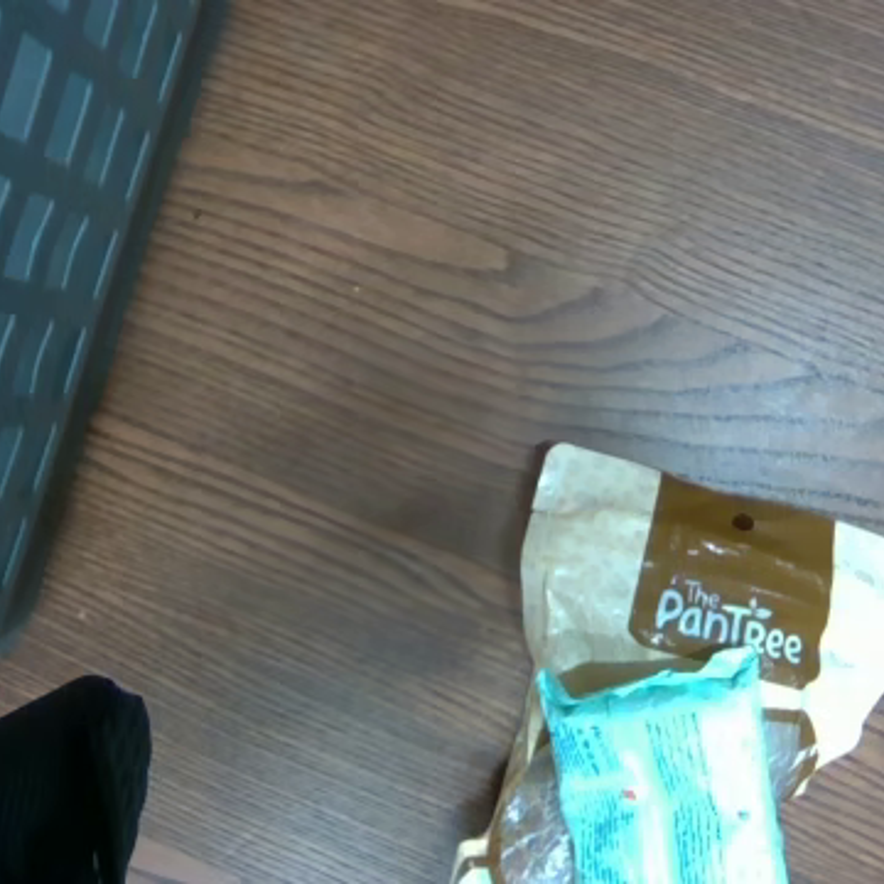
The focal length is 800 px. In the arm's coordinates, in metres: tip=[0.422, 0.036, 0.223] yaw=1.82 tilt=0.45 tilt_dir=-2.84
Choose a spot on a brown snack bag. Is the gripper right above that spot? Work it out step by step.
Brown snack bag: at (676, 568)
Going straight down, the gripper lands at: (530, 534)
Error right in the picture ≈ 0.052 m
Error up in the picture ≈ -0.010 m
Picture right, in the arm's axes = (cos(yaw), sin(yaw)) = (cos(1.82), sin(1.82)) = (-0.247, 0.969)
Picture up, in the arm's axes = (-sin(yaw), cos(yaw)) = (-0.969, -0.247)
Move = error right × picture right + error up × picture up = 0.052 × (-0.247, 0.969) + (-0.010) × (-0.969, -0.247) = (-0.003, 0.053) m
New position = tip + move = (0.422, 0.036) + (-0.003, 0.053) = (0.419, 0.089) m
Length of the move = √((-0.003)² + 0.053²) = 0.053 m
Lined up (within 0.02 m)? 0.053 ≥ 0.02, so no
